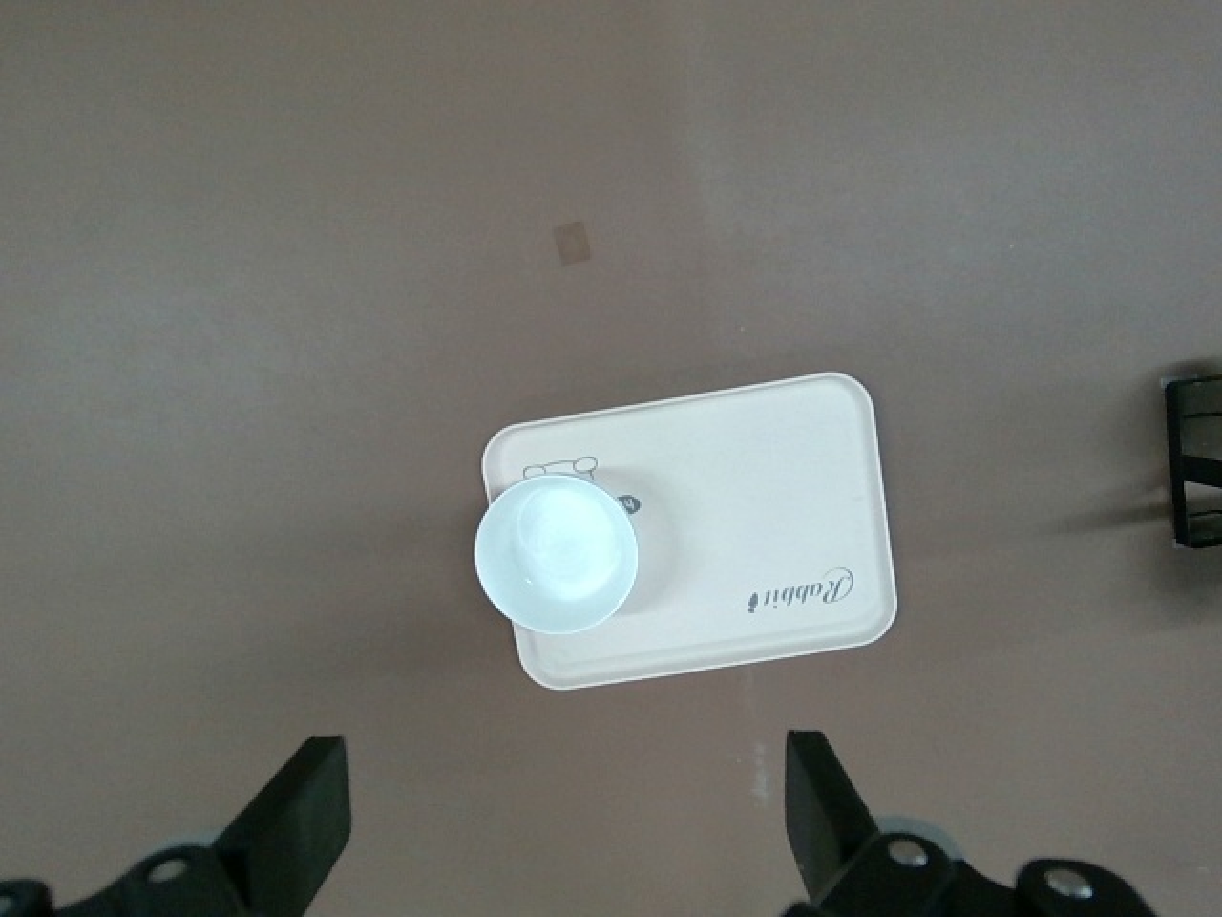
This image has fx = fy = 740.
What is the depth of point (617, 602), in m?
0.55
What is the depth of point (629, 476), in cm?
58.5
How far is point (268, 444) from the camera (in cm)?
59.2
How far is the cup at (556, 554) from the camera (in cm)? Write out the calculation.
Actual size ≈ 11.9 cm
Edges: (476, 554), (636, 554)
Size in the image = 636 − 476 = 160 px
Depth = focal length × actual size ÷ size in the image = 740 × 11.9 ÷ 160 = 55.0 cm
